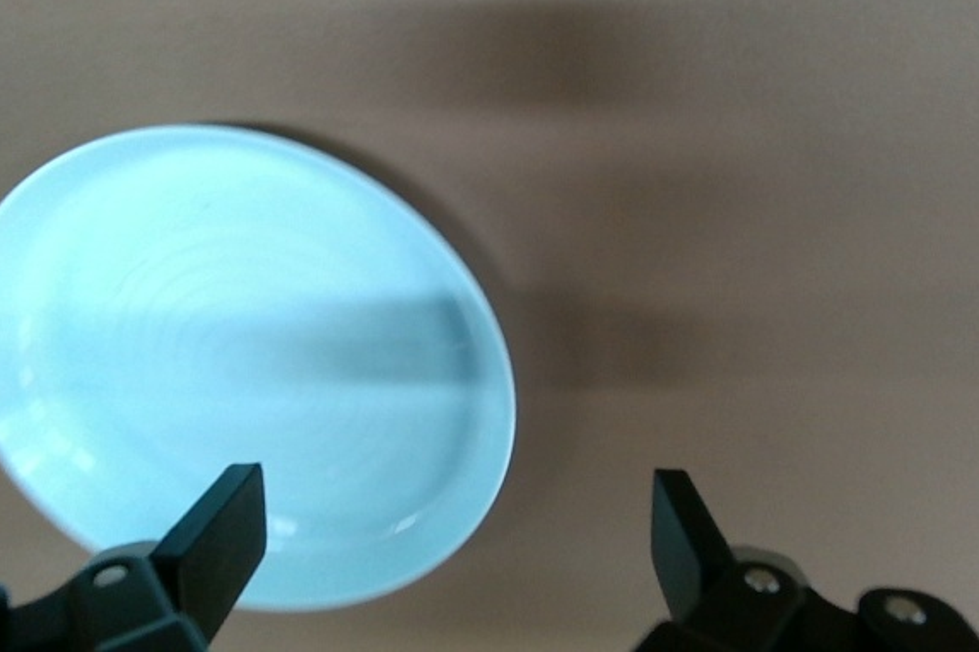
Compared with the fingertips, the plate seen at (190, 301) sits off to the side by 10 cm to the left.
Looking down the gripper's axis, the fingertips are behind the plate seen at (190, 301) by 7 cm.
